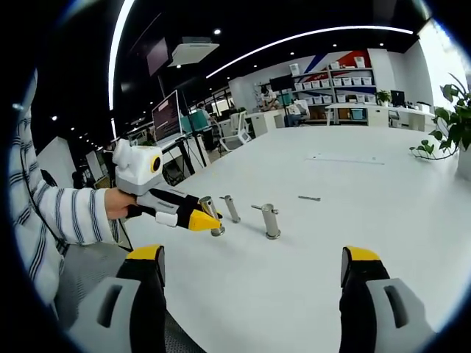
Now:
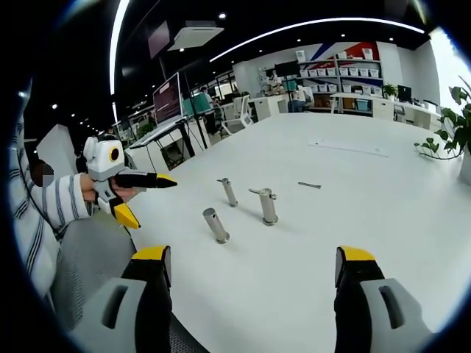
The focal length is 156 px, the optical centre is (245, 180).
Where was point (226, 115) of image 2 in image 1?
[223, 131]
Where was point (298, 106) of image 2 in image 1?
[294, 120]
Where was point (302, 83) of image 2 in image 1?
[297, 96]
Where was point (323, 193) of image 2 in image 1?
[322, 205]
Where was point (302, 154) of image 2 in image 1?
[301, 168]
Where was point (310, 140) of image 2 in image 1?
[307, 154]
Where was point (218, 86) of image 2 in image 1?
[215, 102]
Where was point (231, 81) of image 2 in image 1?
[227, 97]
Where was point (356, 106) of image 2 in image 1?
[351, 115]
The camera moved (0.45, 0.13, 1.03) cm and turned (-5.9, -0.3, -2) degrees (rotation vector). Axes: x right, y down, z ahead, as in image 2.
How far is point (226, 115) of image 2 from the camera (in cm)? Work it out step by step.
Same point in image 1: (223, 131)
Lens distortion: too large to triangulate
Estimated depth: about 407.7 cm
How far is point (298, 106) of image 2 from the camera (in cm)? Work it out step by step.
Same point in image 1: (294, 120)
Lens distortion: too large to triangulate
Estimated depth: about 355.3 cm
